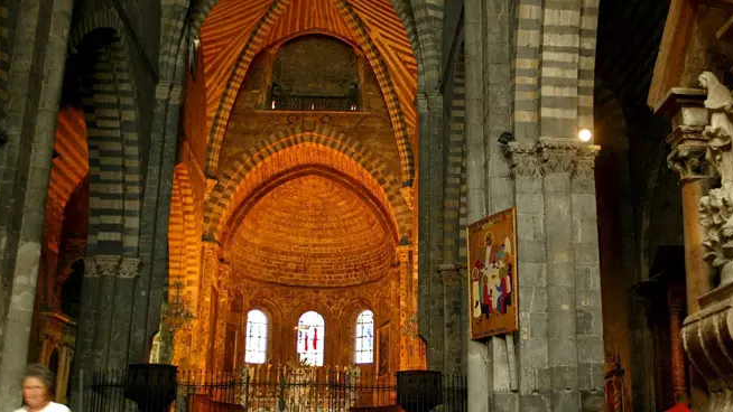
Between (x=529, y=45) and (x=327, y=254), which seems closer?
(x=529, y=45)

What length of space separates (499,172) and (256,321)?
22233 mm

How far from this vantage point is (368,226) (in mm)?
32205

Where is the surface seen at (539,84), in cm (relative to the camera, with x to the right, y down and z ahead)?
(243, -170, 1205)

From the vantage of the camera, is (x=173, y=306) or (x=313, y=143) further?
(x=313, y=143)

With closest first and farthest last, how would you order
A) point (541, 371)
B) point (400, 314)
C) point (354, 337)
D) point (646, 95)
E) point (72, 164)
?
point (541, 371), point (646, 95), point (72, 164), point (400, 314), point (354, 337)

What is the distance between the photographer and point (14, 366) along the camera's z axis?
433 inches

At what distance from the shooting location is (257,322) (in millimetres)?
33042

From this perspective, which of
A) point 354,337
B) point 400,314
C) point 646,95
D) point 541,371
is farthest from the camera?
point 354,337

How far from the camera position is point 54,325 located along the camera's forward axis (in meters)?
22.2

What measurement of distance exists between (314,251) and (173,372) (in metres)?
16.8

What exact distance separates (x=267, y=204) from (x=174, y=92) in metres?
13.0

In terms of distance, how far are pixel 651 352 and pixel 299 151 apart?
1625 cm

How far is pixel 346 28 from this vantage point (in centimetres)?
2955

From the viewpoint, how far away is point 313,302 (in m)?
33.3

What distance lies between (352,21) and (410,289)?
867cm

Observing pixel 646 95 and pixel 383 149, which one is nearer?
pixel 646 95

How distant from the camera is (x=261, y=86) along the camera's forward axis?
2989 cm

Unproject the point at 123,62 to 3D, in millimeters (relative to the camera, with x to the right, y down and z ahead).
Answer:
(-4753, -2823, 17156)

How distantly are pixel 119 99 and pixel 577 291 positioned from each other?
407 inches

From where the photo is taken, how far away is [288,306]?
3303 cm

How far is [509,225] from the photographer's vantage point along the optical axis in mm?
11485

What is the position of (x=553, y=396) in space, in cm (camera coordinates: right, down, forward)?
(238, 244, 1096)
